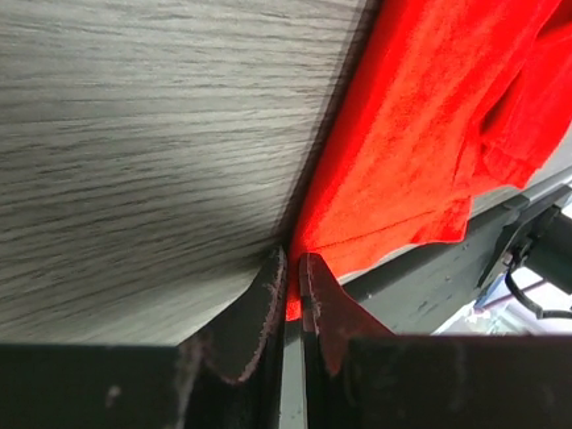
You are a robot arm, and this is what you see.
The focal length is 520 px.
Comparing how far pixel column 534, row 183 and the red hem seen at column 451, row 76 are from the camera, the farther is pixel column 534, row 183.
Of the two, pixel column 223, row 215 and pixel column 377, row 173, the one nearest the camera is pixel column 223, row 215.
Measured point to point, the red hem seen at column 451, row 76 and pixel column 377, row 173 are 3.8 centimetres apart.
